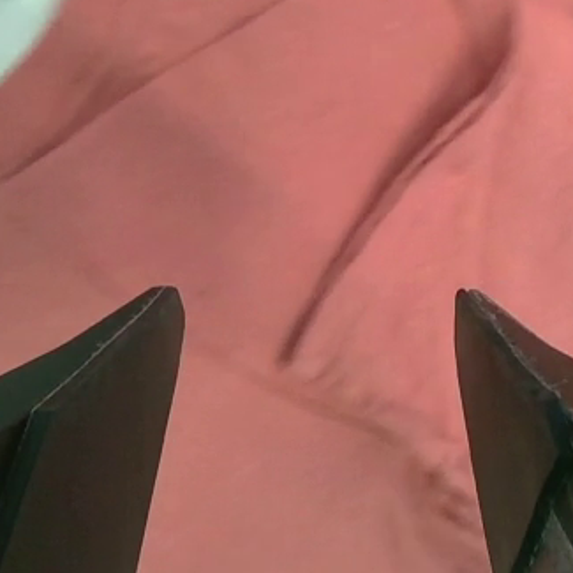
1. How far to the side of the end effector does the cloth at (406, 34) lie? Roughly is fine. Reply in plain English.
The side-to-side move that centers the gripper on the cloth is 3cm to the right.
